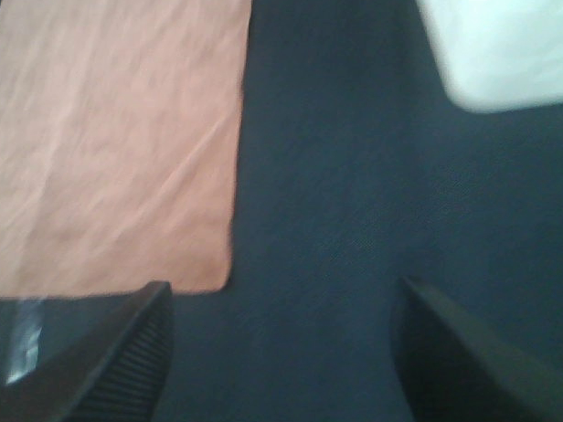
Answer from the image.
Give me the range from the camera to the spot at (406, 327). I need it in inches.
4.3 in
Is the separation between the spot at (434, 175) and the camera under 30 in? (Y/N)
Y
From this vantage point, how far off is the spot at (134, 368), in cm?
9.2 cm
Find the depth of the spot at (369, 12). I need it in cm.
44.4 cm
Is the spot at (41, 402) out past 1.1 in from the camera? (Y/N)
Y
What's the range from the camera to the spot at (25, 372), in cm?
36.1 cm
